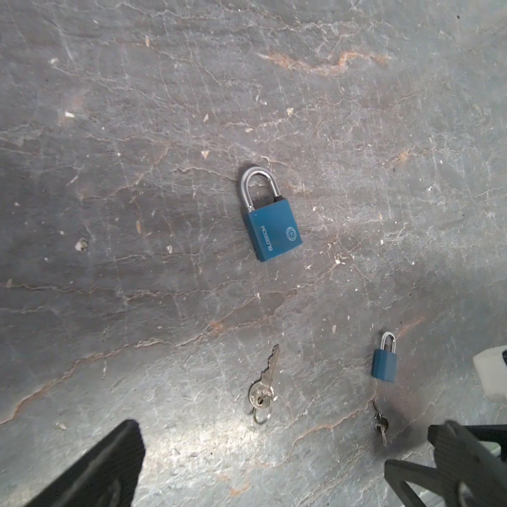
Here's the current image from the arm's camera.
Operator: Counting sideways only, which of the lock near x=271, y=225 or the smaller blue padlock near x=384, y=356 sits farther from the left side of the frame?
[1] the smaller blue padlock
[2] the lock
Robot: [1] the smaller blue padlock
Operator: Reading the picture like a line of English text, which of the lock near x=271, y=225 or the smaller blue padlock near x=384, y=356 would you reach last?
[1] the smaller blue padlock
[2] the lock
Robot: [1] the smaller blue padlock
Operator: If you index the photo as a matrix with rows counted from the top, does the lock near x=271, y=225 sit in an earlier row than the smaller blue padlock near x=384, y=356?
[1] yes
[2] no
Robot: [1] yes
